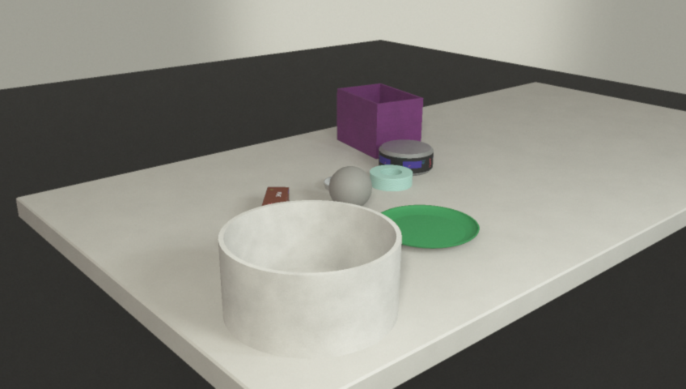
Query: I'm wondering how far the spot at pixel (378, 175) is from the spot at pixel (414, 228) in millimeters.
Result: 157
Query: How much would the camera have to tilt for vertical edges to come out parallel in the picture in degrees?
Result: 21
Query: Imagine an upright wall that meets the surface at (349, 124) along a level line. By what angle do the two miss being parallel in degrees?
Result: 0
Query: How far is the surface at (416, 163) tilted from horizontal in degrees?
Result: 90
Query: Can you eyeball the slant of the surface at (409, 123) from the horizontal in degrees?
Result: 90
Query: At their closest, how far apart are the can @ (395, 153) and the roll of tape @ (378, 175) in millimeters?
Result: 5
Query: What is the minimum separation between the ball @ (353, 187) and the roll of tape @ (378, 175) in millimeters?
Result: 54
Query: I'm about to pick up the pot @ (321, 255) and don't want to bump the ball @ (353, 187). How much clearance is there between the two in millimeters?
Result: 158
